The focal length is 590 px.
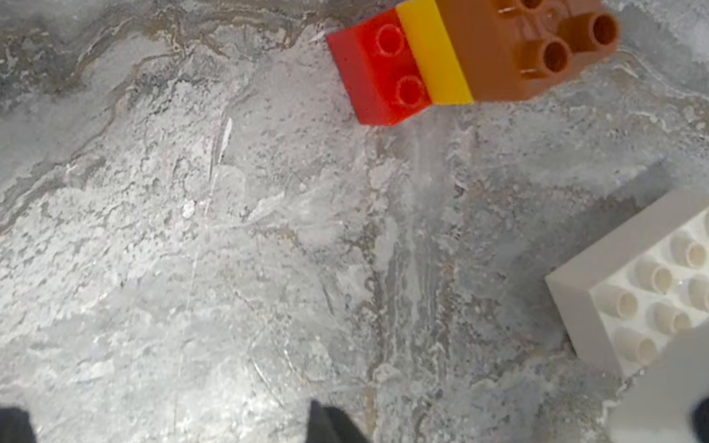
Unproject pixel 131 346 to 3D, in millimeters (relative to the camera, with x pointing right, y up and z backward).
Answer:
(-69, -37, -183)

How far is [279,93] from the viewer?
194 millimetres

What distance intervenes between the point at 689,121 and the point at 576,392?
106 mm

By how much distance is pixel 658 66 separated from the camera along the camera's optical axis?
264 mm

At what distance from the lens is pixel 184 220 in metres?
0.185

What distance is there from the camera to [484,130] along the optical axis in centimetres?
23.2

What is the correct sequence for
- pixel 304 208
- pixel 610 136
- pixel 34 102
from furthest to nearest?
pixel 610 136 → pixel 304 208 → pixel 34 102

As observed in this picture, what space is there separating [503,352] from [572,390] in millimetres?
32

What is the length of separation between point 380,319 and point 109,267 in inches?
3.71

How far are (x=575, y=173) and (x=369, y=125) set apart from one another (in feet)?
0.277

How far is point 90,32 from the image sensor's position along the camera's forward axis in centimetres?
16.3

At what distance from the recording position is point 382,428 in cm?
22.8

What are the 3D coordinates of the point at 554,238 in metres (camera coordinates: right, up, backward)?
(0.067, -0.003, -0.251)

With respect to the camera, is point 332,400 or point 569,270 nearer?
point 332,400

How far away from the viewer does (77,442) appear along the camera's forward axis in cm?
17.9

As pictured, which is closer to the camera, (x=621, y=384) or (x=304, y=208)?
(x=304, y=208)

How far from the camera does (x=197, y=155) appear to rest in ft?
0.605

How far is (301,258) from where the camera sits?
206mm

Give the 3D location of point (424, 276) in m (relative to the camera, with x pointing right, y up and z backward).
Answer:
(0.021, -0.016, -0.228)

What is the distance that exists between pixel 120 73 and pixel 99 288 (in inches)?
2.47

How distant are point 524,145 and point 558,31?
0.070 m

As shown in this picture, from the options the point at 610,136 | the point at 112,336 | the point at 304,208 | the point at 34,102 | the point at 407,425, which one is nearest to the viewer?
the point at 34,102
